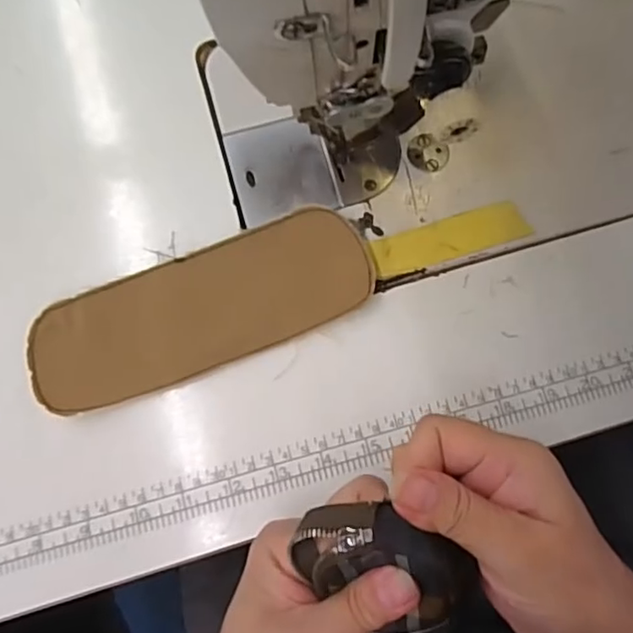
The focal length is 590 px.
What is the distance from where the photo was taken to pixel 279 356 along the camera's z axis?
331mm

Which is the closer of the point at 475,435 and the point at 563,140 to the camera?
the point at 475,435

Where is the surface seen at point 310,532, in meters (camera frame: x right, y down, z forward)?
(-0.001, 0.091, 0.242)

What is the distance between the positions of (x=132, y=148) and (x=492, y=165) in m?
0.25

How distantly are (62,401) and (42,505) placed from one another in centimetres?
5.5

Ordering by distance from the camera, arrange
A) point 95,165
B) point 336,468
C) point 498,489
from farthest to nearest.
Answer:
point 95,165 > point 336,468 > point 498,489

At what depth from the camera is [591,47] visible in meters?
0.35

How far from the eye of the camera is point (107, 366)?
0.34 metres

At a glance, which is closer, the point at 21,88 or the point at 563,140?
the point at 563,140

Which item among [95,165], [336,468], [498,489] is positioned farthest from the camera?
[95,165]

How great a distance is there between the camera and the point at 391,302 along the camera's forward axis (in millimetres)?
332

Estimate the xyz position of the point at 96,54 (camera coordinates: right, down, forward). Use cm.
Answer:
(-15.2, -18.5, 45.4)

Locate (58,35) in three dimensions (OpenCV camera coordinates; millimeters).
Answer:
(-175, -194, 449)

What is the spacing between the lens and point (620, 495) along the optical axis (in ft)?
1.47

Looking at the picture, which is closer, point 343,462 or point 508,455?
point 508,455

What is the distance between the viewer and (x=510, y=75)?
35.4 cm

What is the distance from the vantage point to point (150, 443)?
1.077 ft

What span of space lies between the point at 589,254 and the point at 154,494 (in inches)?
10.94

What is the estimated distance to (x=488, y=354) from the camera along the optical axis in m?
0.32

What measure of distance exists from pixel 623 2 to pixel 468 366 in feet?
0.83

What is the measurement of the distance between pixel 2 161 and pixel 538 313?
0.34m

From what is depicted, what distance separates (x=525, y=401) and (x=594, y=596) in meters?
0.12

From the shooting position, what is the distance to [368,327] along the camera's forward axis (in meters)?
0.33
